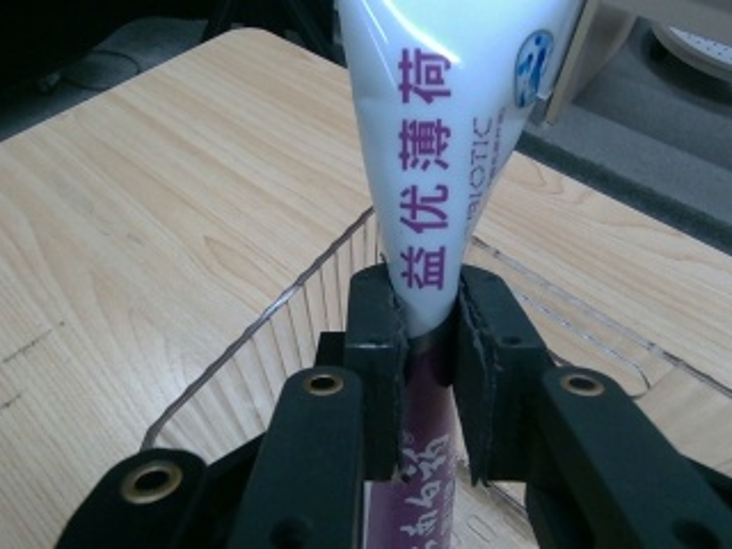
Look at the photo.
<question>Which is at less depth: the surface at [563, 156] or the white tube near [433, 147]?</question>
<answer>white tube near [433, 147]</answer>
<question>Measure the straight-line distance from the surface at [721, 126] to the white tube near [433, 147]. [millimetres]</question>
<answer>1631</answer>
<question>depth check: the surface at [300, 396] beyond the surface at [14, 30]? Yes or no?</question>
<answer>No.</answer>
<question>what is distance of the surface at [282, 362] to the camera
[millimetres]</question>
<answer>136</answer>
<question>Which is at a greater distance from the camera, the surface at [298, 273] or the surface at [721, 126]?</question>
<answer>surface at [721, 126]</answer>
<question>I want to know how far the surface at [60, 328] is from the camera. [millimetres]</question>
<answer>237</answer>
